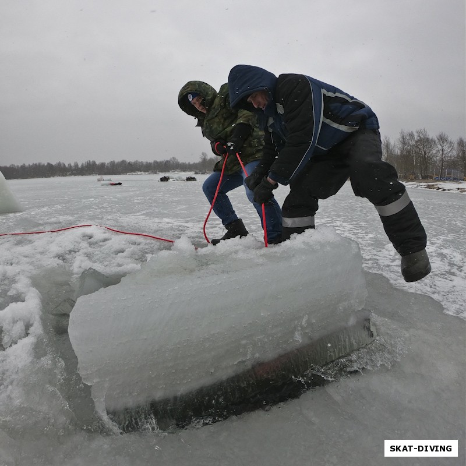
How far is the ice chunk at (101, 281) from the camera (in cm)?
164.8
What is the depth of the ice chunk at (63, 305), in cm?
160.6
